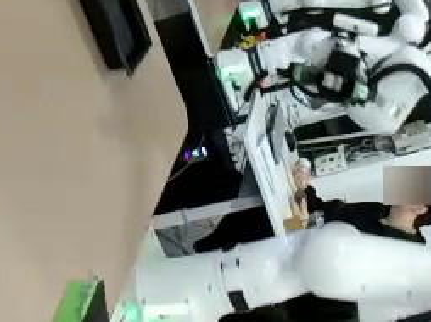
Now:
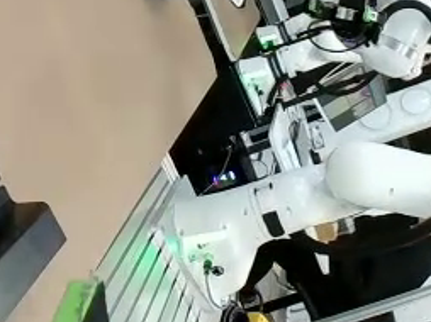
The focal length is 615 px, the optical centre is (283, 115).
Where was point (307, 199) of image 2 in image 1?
[275, 278]
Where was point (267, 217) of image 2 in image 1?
[232, 295]
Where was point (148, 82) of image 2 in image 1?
[107, 195]
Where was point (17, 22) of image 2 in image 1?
out of view
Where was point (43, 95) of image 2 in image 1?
out of view
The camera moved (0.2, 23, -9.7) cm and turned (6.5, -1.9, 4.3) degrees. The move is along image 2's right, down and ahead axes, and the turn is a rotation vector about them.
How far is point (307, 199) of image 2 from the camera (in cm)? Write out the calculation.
In image 1: (275, 278)
Lens distortion: small
Corrected for the turn = (275, 278) rotated by (-6.5, 1.9, -4.3) degrees = (311, 355)
Parallax in y = 355 − 199 = 156 px
Pixels from centre = 355 − 115 = 240 px
Depth = (focal length × move down − pixels from centre × move ahead) ÷ parallax = (615 × 23 − 240 × (-9.7)) ÷ 156 = (14145 − (-2328)) ÷ 156 = 16473 ÷ 156 = 105.6 cm
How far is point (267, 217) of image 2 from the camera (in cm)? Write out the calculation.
In image 1: (232, 295)
Lens distortion: too large to triangulate
Depth by eye ≈ 105.1 cm
